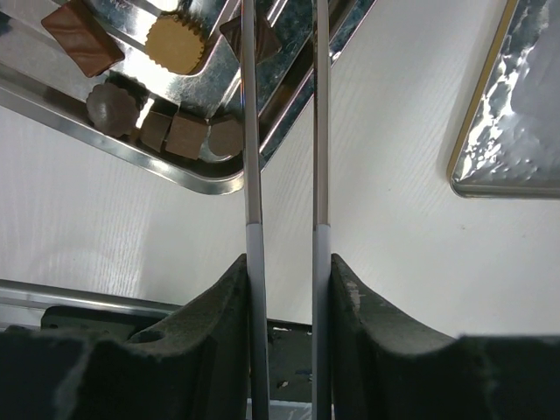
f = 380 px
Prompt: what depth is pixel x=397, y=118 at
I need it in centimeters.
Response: around 25.5 cm

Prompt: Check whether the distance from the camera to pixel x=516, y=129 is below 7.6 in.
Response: no

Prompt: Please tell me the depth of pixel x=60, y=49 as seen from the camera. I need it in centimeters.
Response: around 21.2 cm

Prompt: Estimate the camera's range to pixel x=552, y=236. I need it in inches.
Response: around 13.1 in

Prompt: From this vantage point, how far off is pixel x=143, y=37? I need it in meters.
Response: around 0.212 m

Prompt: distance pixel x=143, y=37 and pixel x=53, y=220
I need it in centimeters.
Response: around 14.8 cm

